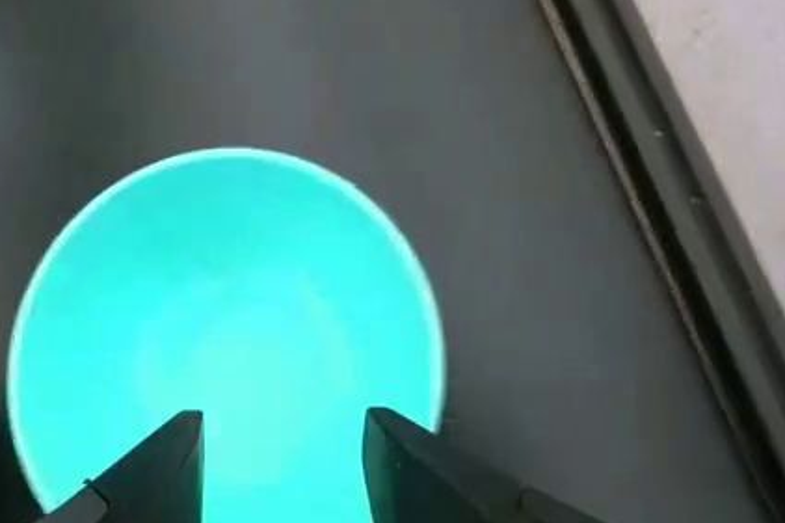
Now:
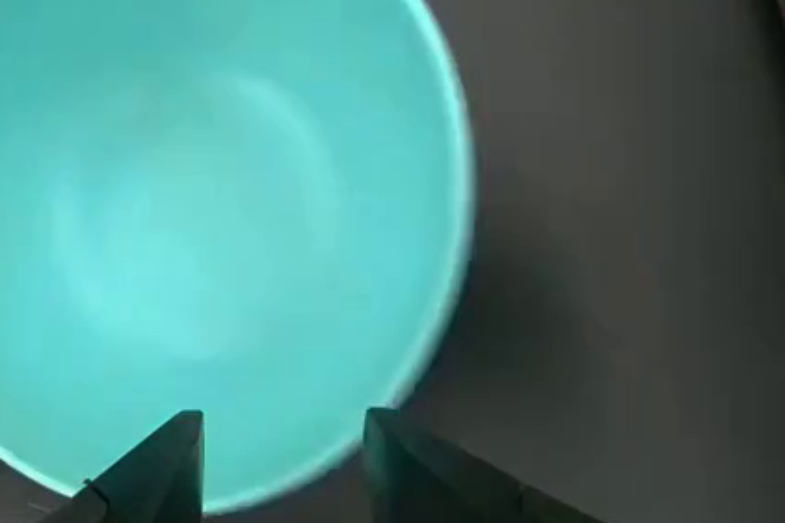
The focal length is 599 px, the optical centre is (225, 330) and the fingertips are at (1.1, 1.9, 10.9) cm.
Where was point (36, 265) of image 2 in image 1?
[121, 397]
